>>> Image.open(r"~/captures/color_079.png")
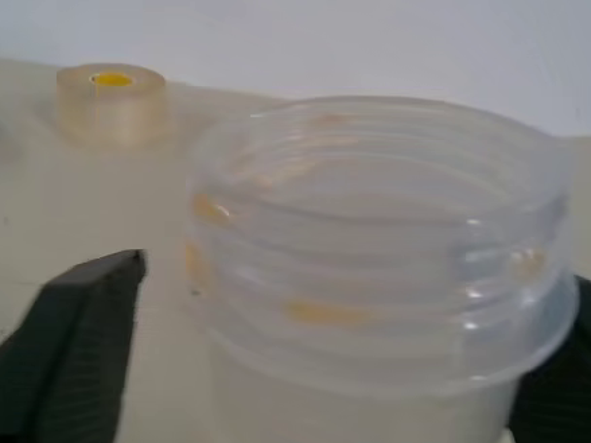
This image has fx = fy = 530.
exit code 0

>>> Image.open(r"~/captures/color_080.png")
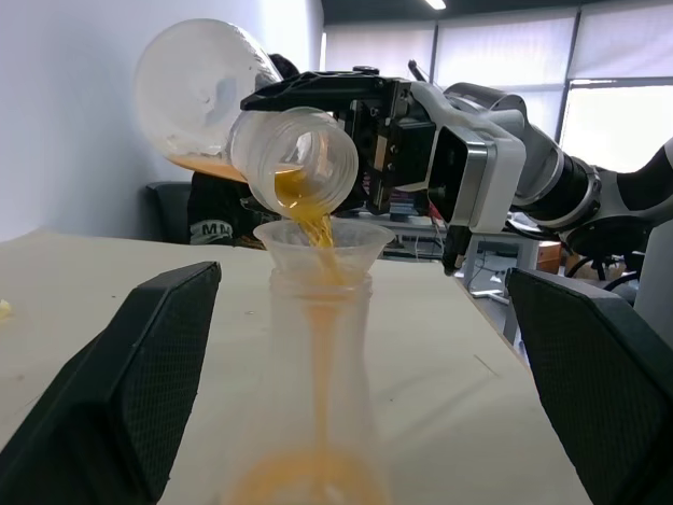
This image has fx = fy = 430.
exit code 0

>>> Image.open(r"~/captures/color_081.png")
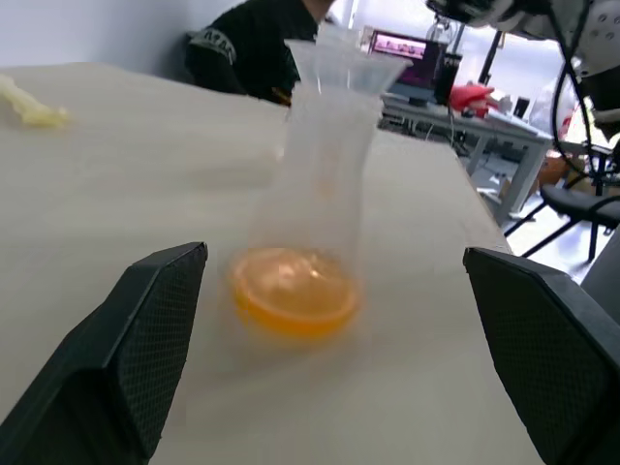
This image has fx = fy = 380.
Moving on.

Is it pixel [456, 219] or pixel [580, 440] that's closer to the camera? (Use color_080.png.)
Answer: pixel [580, 440]
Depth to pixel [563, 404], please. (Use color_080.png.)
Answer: approximately 3.1 inches
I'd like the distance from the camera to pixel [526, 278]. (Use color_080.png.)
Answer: approximately 3.8 inches
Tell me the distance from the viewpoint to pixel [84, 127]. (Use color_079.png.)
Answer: approximately 18.9 inches
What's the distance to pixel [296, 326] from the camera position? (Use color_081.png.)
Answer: approximately 8.2 inches
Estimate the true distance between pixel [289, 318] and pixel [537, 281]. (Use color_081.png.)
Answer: approximately 5.9 inches
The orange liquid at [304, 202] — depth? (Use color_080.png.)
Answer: approximately 8.1 inches
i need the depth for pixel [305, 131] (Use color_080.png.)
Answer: approximately 7.8 inches
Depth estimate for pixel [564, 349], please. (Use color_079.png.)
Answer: approximately 2.9 inches
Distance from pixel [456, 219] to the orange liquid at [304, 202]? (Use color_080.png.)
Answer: approximately 2.9 inches
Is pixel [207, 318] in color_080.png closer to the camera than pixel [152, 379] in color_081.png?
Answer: no
